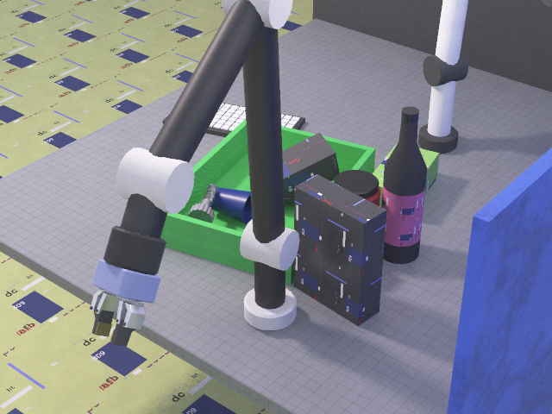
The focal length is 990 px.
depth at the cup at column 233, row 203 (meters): 1.90
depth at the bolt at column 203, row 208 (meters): 1.84
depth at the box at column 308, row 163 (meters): 1.92
